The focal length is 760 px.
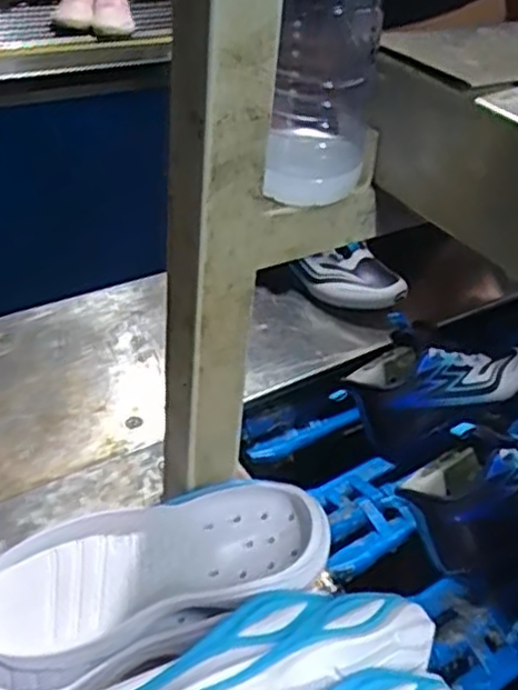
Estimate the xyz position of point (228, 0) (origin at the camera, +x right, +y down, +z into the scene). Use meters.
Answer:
(-0.014, -0.159, 0.340)

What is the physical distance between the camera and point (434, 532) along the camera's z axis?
2.151ft

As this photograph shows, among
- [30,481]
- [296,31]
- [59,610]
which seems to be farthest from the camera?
[30,481]

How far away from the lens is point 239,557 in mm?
522

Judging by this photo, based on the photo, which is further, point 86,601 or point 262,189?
point 86,601

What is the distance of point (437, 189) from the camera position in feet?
1.379

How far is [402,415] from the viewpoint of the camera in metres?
0.766

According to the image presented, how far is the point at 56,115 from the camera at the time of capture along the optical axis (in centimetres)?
142.9

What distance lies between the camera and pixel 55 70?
4.417ft

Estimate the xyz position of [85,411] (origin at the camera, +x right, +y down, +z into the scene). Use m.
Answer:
(-0.156, 0.059, 0.707)

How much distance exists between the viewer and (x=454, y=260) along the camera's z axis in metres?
1.276

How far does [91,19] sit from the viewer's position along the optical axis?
63.88 inches

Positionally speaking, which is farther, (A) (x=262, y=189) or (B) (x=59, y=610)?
(B) (x=59, y=610)

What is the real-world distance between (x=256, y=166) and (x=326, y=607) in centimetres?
27.1

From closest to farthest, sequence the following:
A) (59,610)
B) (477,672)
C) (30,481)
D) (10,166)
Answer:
(59,610) < (477,672) < (30,481) < (10,166)

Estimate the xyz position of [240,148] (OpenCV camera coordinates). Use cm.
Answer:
(-1.0, -10.3, 39.2)

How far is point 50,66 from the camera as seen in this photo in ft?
4.343

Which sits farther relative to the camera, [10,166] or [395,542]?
[10,166]

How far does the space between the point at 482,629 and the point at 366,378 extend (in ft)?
0.843

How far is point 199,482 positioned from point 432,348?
33.9 centimetres

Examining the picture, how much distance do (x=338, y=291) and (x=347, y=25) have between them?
47.4cm

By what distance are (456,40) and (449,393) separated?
0.414 metres

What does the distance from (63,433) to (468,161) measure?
439 mm
